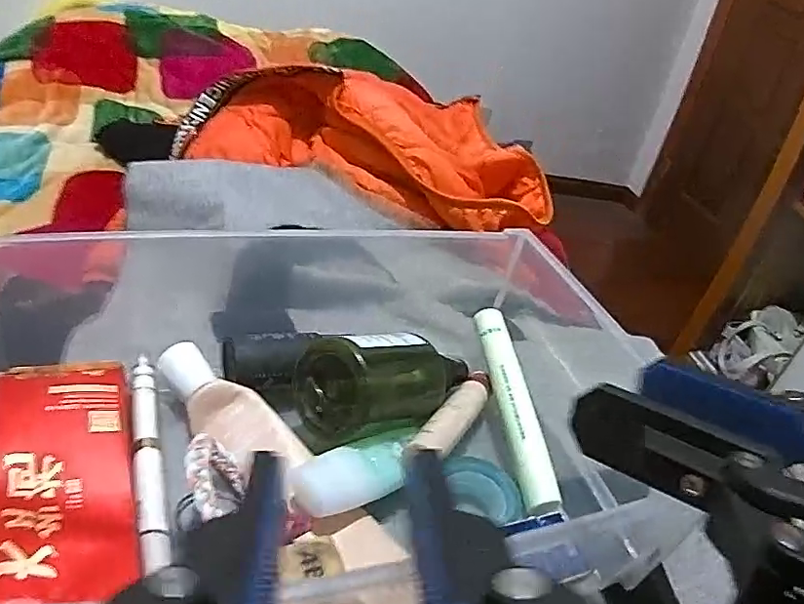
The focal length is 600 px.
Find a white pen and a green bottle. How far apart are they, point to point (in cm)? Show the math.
White pen: at (151, 517), depth ≈ 19.3 cm
Green bottle: at (357, 385), depth ≈ 22.9 cm
Offset in the image plane ≈ 8.4 cm
Depth offset = 22.9 - 19.3 = 3.6 cm
Distance = √(offset in the image plane² + depth offset²) = √(8.4² + 3.6²) = 9.1 cm
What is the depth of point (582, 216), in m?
2.24
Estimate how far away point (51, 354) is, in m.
0.24
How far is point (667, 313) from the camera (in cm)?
179.9
